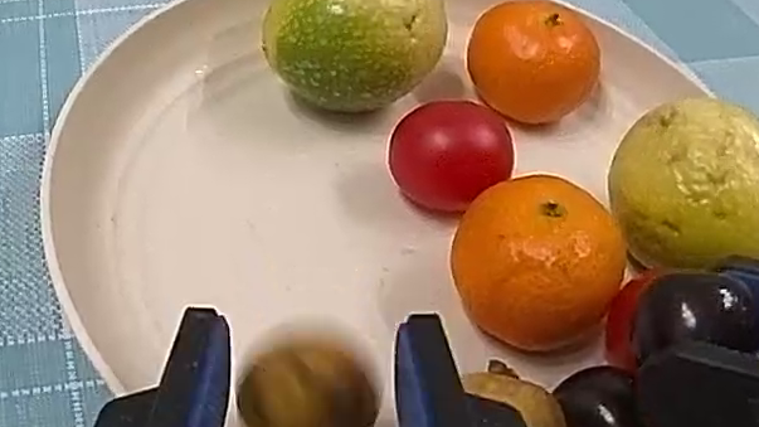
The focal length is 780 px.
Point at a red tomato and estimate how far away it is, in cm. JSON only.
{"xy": [449, 155], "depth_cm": 19.0}
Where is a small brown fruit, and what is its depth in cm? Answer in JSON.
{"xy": [305, 397], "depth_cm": 11.5}
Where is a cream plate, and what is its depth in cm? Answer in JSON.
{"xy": [194, 214], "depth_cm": 19.3}
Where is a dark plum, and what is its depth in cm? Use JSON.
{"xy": [603, 420], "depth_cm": 13.8}
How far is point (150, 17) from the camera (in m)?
0.21
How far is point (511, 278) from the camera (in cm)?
15.6
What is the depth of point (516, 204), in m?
0.16
